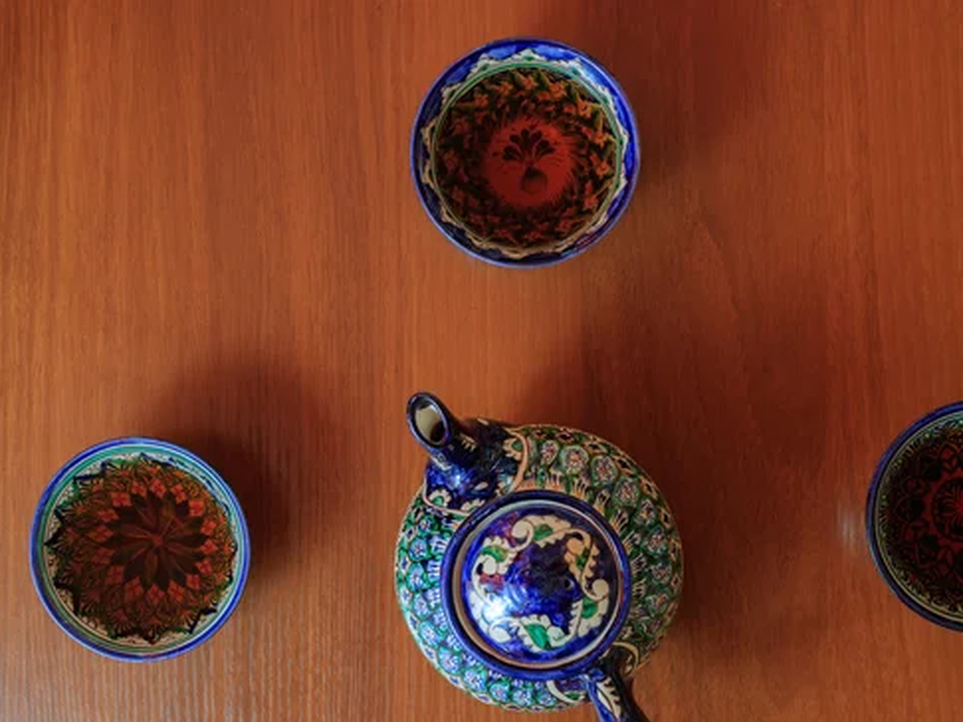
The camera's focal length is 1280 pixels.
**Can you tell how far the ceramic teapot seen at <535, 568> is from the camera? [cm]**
54 cm

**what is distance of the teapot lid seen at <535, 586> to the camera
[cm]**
53 cm

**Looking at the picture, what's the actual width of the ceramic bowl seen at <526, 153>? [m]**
0.12 m

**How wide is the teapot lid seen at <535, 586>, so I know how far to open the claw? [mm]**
80 mm

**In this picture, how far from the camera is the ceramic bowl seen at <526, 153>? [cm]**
67 cm

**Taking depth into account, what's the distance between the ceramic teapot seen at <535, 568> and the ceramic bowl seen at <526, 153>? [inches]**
9 in

